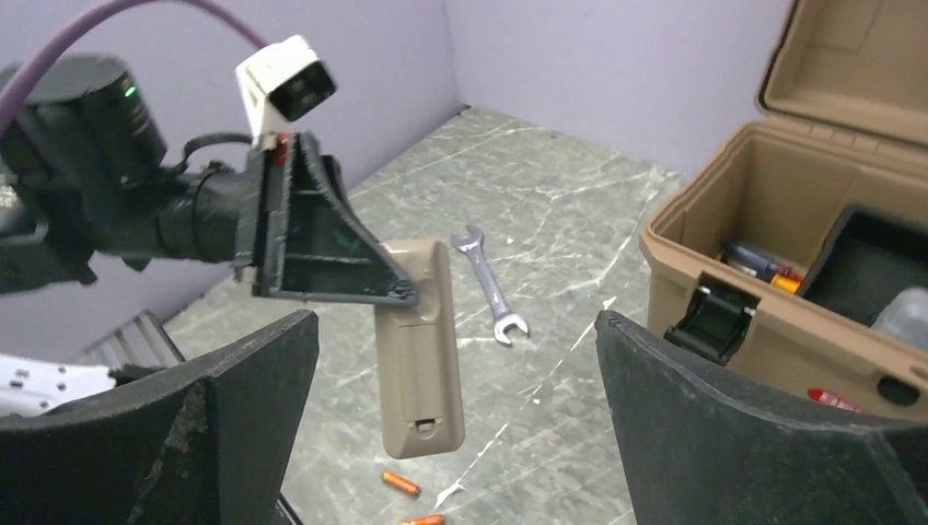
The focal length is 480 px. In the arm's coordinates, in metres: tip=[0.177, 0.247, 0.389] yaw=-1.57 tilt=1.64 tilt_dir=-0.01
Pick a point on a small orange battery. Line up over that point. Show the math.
Small orange battery: at (394, 480)
Spot straight below the gripper: below the image
Gap right in the image ~ -0.150 m
Gap up in the image ~ 0.088 m
Image right, in the arm's axes = (cos(yaw), sin(yaw)) = (cos(-1.57), sin(-1.57)) = (0.001, -1.000)
Image up, in the arm's axes = (-sin(yaw), cos(yaw)) = (1.000, 0.001)
Move = gap right * image right + gap up * image up = -0.150 * (0.001, -1.000) + 0.088 * (1.000, 0.001) = (0.088, 0.150) m
Goal = tip + move = (0.177, 0.247) + (0.088, 0.150) = (0.265, 0.397) m
Length of the move = sqrt(0.088**2 + 0.150**2) = 0.174 m
Lined up to begin with (within 0.02 m)? 0.174 >= 0.02, so no
